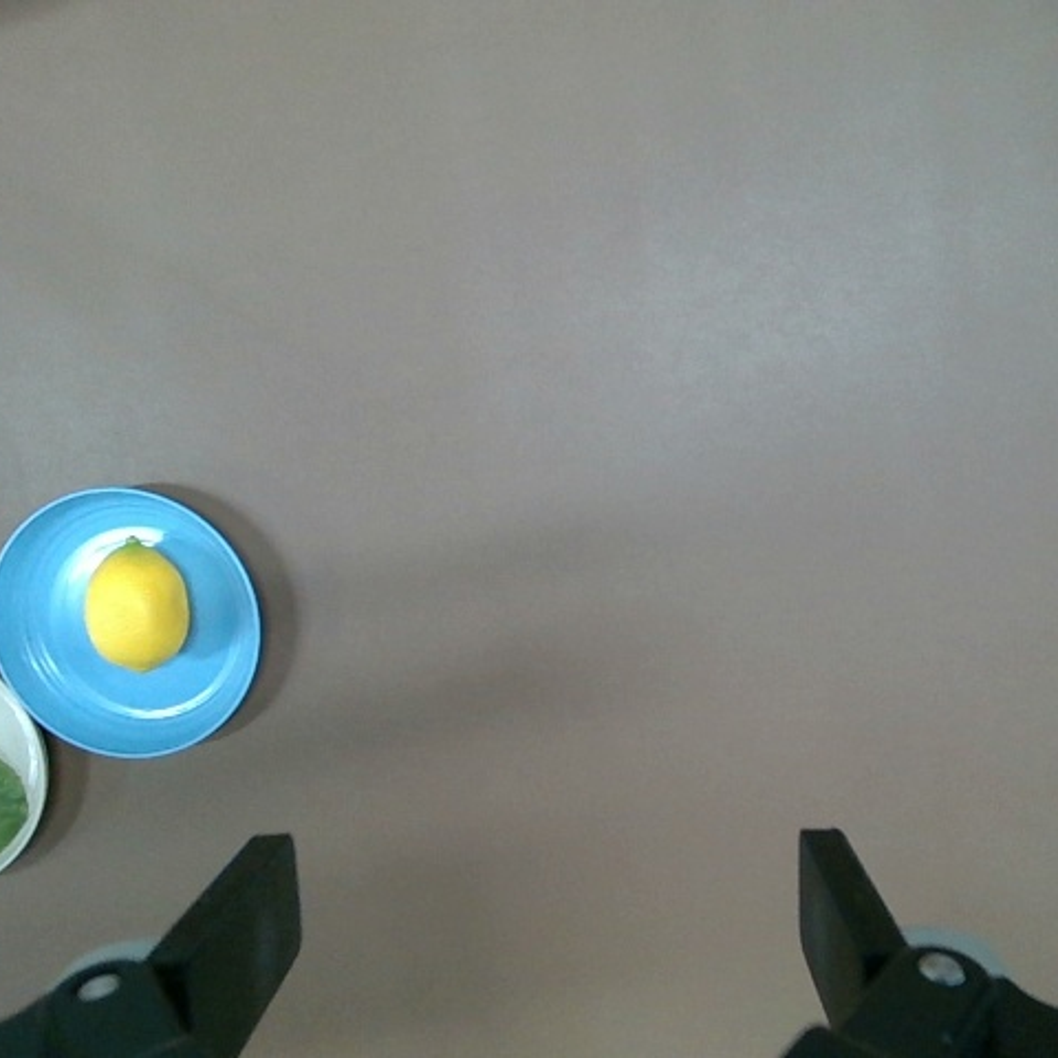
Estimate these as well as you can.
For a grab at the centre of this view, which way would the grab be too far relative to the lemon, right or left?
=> right
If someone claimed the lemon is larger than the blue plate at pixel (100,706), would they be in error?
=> yes
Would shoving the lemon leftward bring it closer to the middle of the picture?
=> no
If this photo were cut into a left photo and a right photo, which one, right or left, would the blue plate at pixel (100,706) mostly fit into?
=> left
